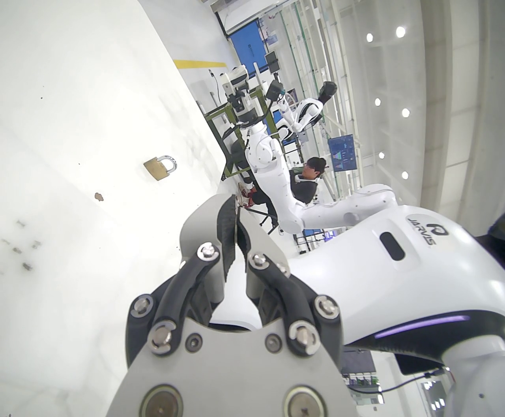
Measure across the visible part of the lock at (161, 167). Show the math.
True span ≈ 4.1 cm
Edge pixels: (157, 157), (166, 176)
Span in the image = √((166 - 157)² + (176 - 157)²) = 21 px
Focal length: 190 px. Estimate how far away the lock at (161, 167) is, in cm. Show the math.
Distance = focal length × true span / span in the image = 190 × 4.1 / 21 = 37.1 cm
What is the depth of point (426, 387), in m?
2.738
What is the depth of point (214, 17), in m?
4.369
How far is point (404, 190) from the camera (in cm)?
475.1
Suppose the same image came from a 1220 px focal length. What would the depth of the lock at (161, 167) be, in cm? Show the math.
Distance = focal length × true span / span in the image = 1220 × 4.1 / 21 = 238.2 cm
